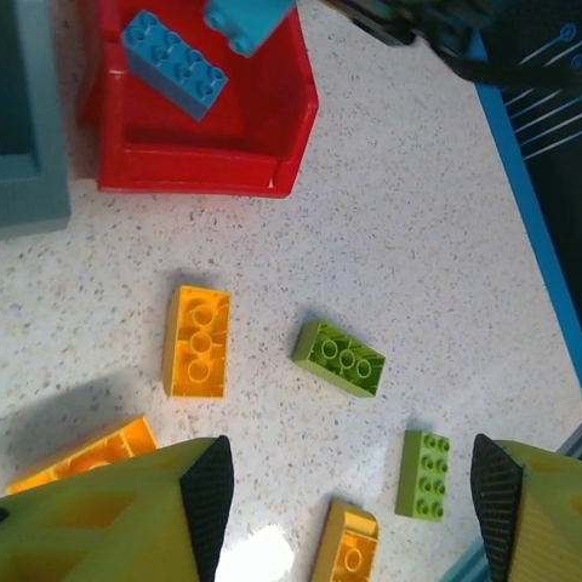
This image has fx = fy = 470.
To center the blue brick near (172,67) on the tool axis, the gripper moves 0.117m to the left and 0.064m up.
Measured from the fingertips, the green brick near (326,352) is 0.241m away.
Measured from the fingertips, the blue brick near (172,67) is 0.292m away.
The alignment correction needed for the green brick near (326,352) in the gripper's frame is 0.019m to the left and 0.118m down.
